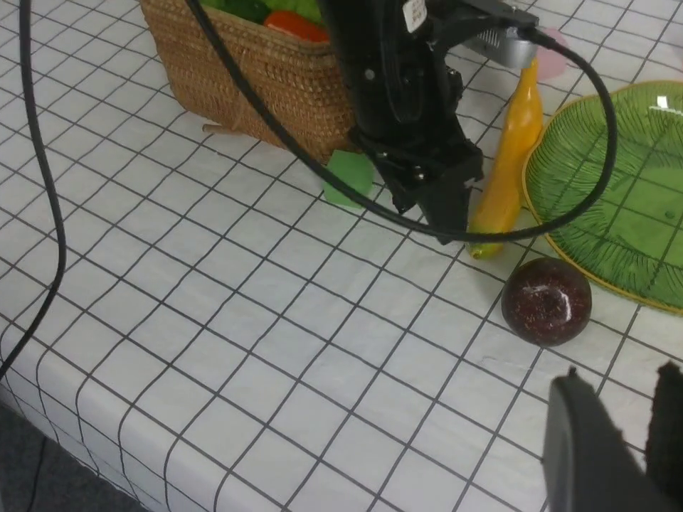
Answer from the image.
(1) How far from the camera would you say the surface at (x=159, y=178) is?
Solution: About 63.3cm
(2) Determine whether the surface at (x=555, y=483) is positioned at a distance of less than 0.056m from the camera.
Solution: No
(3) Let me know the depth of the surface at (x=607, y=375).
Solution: About 46.0cm
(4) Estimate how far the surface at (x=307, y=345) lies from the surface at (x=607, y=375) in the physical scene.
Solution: About 22.4cm
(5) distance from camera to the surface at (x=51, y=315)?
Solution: About 55.0cm
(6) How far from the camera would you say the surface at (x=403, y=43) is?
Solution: About 35.6cm
